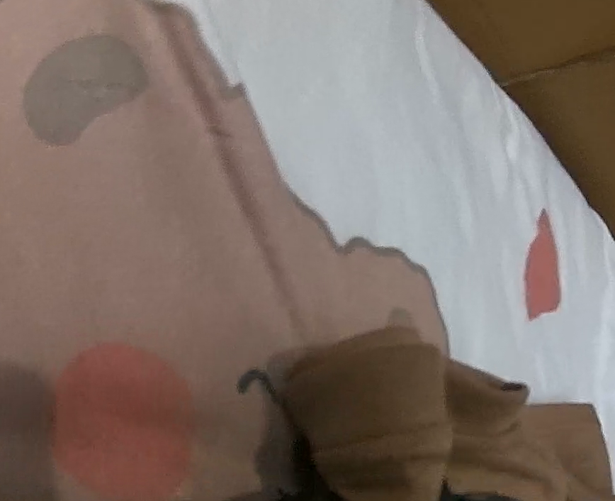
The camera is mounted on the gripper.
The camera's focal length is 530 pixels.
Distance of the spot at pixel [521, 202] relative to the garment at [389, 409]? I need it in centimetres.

approx 22 cm

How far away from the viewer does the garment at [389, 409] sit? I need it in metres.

I'd estimate 0.10 m.

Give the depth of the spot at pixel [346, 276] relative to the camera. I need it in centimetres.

That's 15 cm.

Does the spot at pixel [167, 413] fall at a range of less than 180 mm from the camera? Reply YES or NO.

YES

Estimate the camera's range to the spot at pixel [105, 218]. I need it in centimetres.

I'd say 10 cm.

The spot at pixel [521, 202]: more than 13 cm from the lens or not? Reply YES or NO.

YES

